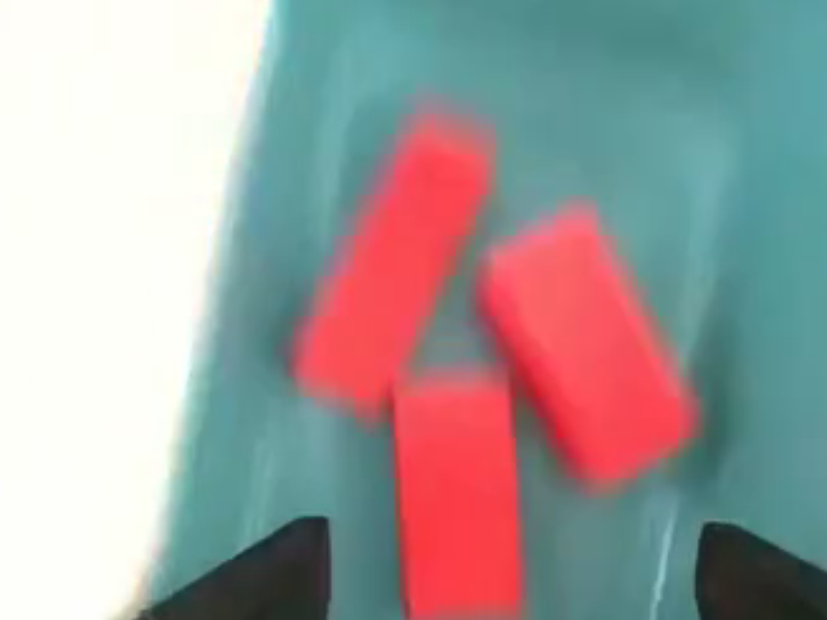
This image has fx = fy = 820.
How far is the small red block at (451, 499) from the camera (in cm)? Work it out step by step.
Physical size ≈ 3.0 cm
Edge pixels: (398, 503), (516, 495)
Size in pixels = sqrt((516 - 398)^2 + (503 - 495)^2) = 118 px
Distance = focal length * physical size / size in pixels = 820 * 3.0 / 118 = 20.8 cm
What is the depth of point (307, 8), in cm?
21.4
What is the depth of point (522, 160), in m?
0.23
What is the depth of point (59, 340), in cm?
20.9
